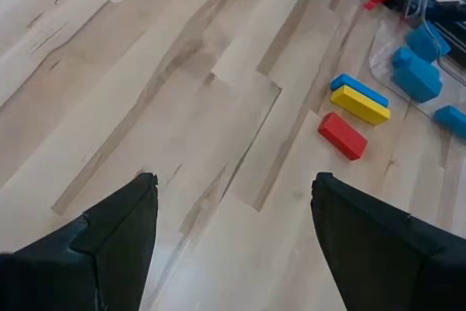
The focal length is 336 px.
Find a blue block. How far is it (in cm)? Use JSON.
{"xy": [358, 86], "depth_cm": 43.9}
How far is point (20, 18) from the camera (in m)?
0.346
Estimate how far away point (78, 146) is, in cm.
32.1
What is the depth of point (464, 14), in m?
0.517
